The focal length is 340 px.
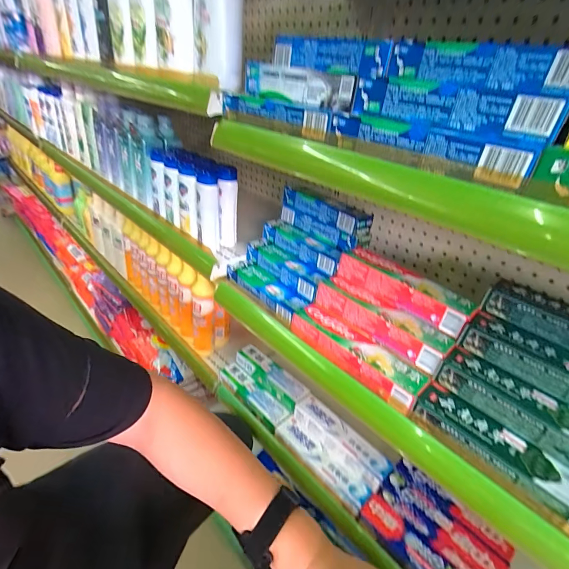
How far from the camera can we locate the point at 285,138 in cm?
41.9

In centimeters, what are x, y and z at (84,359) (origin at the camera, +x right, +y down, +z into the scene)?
(-17.8, 6.6, 29.9)

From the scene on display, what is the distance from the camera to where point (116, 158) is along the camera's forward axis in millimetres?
840

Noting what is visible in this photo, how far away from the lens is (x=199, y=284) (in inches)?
29.87

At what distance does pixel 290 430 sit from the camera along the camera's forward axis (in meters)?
0.66

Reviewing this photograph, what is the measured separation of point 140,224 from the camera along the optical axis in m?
0.80

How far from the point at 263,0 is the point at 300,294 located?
79.8cm

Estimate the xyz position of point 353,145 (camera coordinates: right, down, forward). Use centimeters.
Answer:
(7.4, -14.8, 35.8)

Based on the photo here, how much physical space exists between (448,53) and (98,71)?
75.3cm

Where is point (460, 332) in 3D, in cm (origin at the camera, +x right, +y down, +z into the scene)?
(22.9, 6.2, 43.8)

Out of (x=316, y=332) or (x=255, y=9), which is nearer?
(x=316, y=332)

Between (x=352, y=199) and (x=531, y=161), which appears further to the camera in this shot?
(x=352, y=199)

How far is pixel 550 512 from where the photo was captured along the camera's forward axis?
12.76 inches

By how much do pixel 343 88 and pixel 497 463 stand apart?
1.465 feet

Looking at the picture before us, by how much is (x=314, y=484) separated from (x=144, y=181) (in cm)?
71.4

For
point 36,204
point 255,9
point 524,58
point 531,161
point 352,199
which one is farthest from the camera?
point 36,204

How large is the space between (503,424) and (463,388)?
5.3cm

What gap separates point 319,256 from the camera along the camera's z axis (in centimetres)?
57.3

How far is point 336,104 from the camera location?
1.351 feet

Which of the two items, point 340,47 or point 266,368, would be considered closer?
point 340,47

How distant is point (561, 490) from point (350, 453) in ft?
1.10

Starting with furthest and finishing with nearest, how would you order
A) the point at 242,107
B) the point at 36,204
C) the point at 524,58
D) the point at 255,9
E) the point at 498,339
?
the point at 36,204 > the point at 255,9 > the point at 242,107 > the point at 498,339 > the point at 524,58

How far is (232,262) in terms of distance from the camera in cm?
64.8
